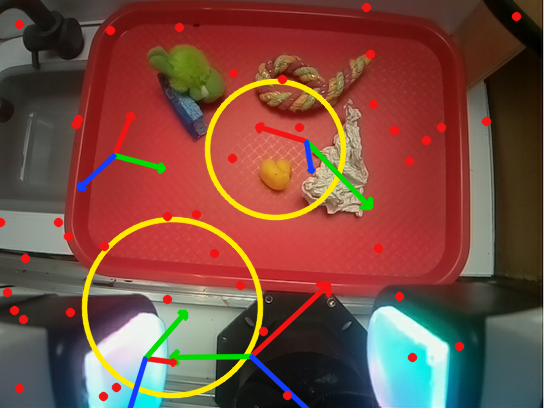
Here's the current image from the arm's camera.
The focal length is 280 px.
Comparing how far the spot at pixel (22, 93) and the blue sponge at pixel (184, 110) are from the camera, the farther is the spot at pixel (22, 93).
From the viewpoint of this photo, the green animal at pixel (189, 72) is 258 millimetres away.
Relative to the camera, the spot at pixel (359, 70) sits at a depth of 286 millimetres.
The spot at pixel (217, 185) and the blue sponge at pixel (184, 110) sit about 82 millimetres from each other.
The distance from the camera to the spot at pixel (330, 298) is 269 millimetres.
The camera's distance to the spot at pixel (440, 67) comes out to 297 millimetres.
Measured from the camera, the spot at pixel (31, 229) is 312 millimetres away.
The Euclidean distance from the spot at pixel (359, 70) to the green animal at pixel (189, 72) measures 172 millimetres.
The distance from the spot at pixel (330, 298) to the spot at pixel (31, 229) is 345 millimetres.
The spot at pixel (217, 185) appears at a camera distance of 296 millimetres.
